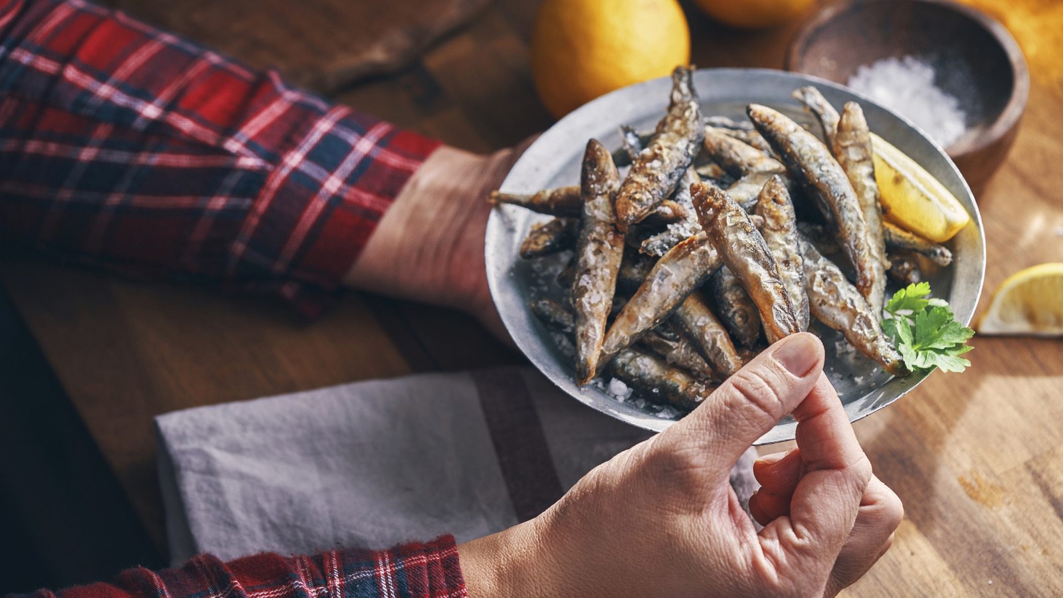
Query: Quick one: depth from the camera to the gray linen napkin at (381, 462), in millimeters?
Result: 403 millimeters.
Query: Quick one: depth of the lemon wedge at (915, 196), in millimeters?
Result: 316 millimeters.
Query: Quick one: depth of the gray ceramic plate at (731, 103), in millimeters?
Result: 372 millimeters.
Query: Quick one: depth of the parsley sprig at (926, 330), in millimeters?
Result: 295 millimeters.
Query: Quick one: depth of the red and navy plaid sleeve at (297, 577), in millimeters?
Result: 324 millimeters.
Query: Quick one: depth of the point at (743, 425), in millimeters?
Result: 269 millimeters.
